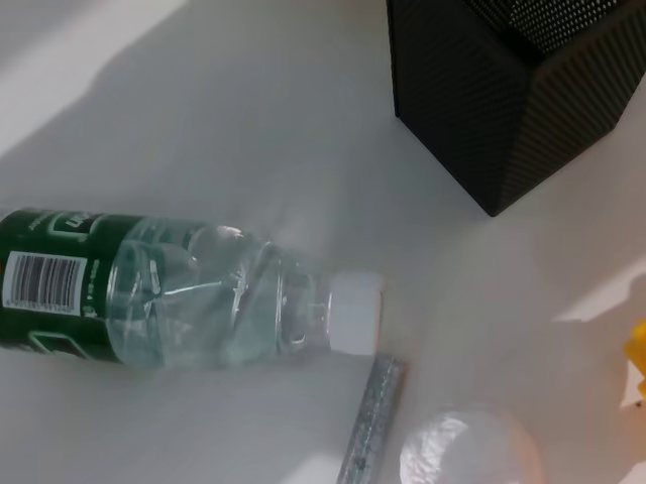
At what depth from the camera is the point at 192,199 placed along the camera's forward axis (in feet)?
0.972

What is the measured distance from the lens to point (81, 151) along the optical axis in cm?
31.5

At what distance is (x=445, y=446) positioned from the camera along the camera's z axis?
24.1 cm

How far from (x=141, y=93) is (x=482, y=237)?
0.627 feet

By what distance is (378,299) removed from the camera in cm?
26.5

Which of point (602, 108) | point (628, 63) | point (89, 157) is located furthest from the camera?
point (89, 157)

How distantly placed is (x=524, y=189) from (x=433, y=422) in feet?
0.351

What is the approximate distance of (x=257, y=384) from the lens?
0.259m

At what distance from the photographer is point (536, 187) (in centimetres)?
27.6

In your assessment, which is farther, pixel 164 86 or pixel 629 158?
pixel 164 86

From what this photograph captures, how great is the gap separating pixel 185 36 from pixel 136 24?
0.101 feet

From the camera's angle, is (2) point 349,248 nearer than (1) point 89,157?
Yes

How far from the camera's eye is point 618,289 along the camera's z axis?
254 millimetres

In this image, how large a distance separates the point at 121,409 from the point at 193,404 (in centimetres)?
3.2

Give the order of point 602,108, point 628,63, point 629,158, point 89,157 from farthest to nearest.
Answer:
1. point 89,157
2. point 629,158
3. point 602,108
4. point 628,63

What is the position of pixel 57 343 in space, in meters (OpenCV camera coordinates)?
(-0.103, 0.038, 0.234)

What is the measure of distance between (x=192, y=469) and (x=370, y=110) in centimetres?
18.2

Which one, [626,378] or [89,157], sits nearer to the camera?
[626,378]

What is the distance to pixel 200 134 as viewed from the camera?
0.309 m

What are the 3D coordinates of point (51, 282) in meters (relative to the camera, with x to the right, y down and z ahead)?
(-0.102, 0.014, 0.226)

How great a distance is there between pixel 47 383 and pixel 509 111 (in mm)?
222

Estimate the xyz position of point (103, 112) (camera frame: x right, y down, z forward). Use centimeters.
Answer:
(-11.8, -6.9, 32.2)

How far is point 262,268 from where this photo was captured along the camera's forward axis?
26.4cm
